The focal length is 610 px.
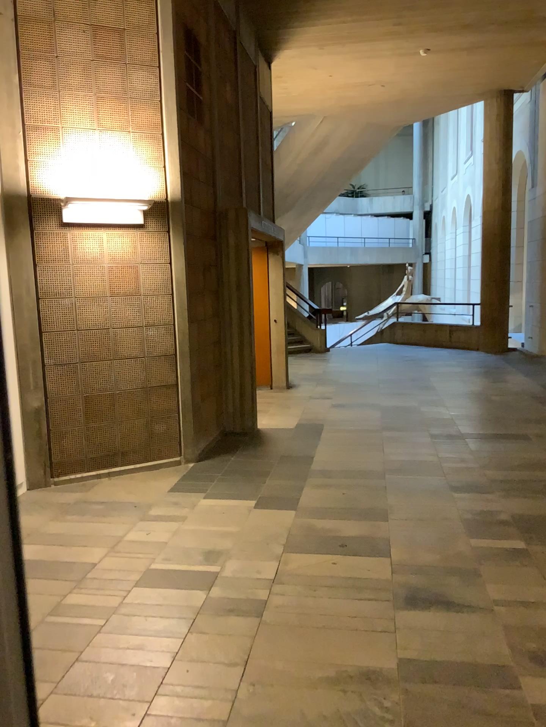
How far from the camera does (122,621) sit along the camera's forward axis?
2.79 metres

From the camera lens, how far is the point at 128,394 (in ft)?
16.1

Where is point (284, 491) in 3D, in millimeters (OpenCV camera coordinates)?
(91, 990, 4410)

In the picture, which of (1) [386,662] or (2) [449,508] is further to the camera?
(2) [449,508]

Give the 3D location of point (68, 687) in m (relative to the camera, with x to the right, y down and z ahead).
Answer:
(-0.79, 1.29, 2.34)

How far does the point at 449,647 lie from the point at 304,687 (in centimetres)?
65

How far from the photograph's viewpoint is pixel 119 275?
4.78 m

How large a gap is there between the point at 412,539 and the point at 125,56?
4.04 metres

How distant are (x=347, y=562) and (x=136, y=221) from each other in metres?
3.03

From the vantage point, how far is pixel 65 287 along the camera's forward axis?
4.59m

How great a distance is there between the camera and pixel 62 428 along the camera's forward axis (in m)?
4.72

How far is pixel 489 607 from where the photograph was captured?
2.80 meters

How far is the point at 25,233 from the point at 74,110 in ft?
3.23

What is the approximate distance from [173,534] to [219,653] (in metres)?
1.27

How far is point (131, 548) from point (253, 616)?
42.1 inches

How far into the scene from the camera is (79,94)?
4508 mm

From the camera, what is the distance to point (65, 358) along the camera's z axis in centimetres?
465

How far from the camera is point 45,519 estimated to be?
13.3ft

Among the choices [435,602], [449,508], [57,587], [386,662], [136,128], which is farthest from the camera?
[136,128]

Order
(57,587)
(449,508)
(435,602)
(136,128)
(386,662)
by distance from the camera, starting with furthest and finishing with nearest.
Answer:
(136,128) > (449,508) > (57,587) > (435,602) > (386,662)

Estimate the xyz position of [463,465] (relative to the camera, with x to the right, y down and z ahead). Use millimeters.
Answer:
(1505, 866, 4754)

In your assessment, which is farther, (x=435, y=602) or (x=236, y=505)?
(x=236, y=505)
